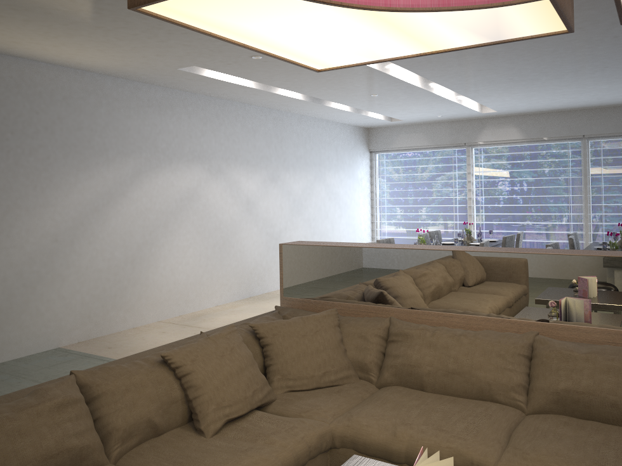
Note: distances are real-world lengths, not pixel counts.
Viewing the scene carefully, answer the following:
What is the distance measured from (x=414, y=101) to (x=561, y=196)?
10.3 ft

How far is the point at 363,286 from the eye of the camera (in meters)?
3.14

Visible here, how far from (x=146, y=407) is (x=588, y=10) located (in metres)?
3.60

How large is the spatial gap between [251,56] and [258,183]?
112 inches

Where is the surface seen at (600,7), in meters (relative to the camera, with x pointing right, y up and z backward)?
(1.92, 1.49, -3.62)

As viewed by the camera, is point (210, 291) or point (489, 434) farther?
point (210, 291)

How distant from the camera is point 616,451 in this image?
6.60 feet

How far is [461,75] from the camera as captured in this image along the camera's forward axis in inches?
222

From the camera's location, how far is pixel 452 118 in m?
9.04

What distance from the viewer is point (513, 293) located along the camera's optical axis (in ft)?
8.91

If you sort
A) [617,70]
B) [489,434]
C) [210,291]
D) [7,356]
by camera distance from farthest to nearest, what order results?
[210,291]
[617,70]
[7,356]
[489,434]

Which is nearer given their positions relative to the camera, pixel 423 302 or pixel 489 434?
pixel 489 434

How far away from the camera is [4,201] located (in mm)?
4541

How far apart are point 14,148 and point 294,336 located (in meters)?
3.24

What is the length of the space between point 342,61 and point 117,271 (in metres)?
3.82

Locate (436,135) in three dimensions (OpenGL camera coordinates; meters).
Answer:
(2.14, 1.65, -9.47)

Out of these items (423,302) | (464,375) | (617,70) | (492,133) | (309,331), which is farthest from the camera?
(492,133)

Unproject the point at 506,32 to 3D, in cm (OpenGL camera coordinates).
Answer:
(75, 76, -209)

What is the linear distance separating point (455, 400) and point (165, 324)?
13.1 feet

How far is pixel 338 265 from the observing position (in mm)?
3218

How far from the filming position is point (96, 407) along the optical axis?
205 centimetres

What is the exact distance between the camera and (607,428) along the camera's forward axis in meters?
2.18

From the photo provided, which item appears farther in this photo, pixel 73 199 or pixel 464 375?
pixel 73 199
